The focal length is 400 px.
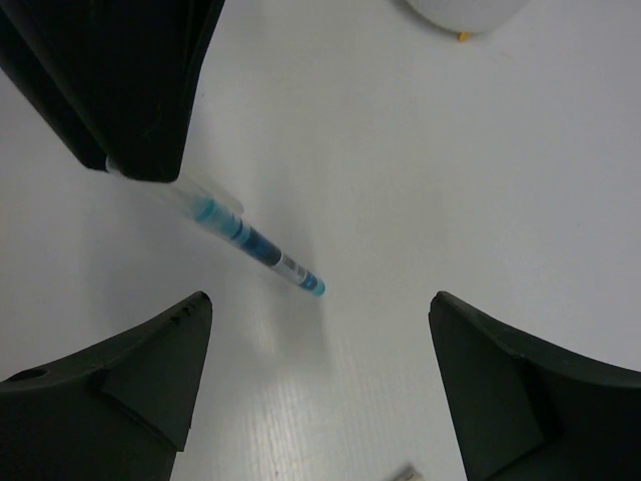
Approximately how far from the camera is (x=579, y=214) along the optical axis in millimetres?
369

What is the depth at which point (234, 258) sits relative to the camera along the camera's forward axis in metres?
0.286

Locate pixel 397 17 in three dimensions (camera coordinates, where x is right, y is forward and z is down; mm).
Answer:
(67, 363, -210)

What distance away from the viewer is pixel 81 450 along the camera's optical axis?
0.229 feet

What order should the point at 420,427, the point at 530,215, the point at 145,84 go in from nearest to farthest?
1. the point at 145,84
2. the point at 420,427
3. the point at 530,215

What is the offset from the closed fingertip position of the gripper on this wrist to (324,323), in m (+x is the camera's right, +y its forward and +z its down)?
(0.001, 0.144, 0.036)

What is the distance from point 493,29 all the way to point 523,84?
0.063 m

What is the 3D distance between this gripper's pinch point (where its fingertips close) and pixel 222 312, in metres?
0.149

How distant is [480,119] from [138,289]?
0.322 meters

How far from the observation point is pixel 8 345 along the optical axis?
0.244 meters

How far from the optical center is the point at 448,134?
35.1 cm

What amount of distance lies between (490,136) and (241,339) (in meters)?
0.282

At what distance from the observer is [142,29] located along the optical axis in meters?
0.076

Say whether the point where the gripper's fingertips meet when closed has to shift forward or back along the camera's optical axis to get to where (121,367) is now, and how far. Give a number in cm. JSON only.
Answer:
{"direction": "back", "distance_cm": 6.5}

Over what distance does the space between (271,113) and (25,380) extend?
27.5 centimetres

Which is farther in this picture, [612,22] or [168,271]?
[612,22]

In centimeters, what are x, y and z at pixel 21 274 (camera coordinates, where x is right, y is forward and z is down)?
(-19.7, 25.3, 2.0)

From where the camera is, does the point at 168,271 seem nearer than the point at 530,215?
Yes

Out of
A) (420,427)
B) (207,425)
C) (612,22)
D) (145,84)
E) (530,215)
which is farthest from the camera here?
(612,22)

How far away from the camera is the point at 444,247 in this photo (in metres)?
0.329

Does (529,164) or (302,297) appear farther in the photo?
(529,164)

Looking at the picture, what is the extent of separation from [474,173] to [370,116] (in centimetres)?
10.6

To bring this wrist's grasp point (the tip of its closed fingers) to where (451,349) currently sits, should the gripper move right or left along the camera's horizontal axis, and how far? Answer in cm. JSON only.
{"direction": "right", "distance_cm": 4.2}

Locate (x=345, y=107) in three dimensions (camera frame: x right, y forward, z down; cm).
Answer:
(1.6, 33.2, -11.4)

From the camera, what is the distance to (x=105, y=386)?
0.077 metres

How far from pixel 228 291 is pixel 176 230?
0.057 m

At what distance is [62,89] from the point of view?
7.5cm
